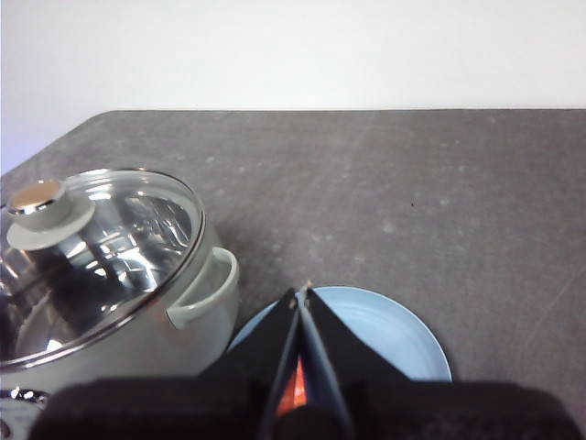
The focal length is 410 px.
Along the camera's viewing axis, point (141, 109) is 0.993 m out.
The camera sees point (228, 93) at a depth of 0.879 m.
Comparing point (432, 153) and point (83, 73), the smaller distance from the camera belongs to point (432, 153).
